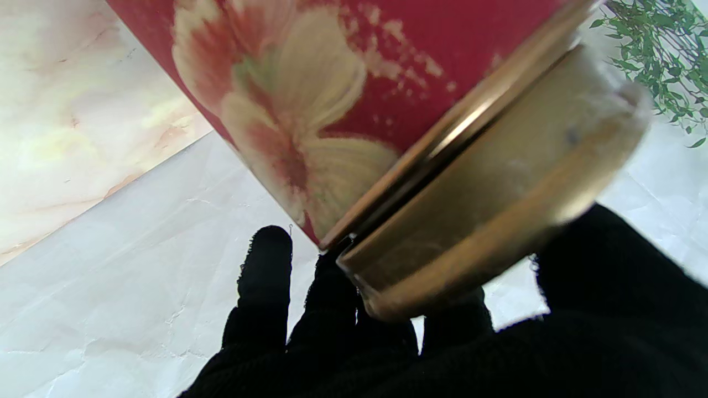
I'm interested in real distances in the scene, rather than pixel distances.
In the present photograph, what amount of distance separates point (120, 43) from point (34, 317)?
23.6 cm

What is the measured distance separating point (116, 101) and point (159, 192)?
10.5cm

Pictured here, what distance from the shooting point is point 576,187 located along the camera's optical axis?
50mm

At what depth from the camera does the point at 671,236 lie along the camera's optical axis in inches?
14.31

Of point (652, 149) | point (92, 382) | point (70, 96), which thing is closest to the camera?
point (70, 96)

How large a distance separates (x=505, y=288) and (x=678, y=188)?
31.0 cm

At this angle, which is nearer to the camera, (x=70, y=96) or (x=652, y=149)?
(x=70, y=96)

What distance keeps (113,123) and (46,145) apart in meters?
0.039

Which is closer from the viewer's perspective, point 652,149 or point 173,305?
point 173,305

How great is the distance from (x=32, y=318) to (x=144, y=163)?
0.492 feet

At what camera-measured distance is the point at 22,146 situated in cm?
17.7

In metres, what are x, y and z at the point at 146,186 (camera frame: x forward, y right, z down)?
(0.284, -0.202, -0.008)

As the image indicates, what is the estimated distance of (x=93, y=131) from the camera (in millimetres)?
206

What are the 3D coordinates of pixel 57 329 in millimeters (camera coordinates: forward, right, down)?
(241, -246, 109)

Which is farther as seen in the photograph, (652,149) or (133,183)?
(652,149)

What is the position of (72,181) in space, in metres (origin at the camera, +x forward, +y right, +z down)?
(0.226, -0.217, -0.011)

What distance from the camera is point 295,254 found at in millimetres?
278

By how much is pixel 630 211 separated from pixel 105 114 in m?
0.537

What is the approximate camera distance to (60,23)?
14.3 centimetres

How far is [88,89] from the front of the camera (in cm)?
17.9

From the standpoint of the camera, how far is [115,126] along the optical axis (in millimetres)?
216

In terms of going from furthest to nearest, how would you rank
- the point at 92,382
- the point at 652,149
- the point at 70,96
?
the point at 652,149, the point at 92,382, the point at 70,96

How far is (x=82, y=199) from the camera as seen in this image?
0.816 ft
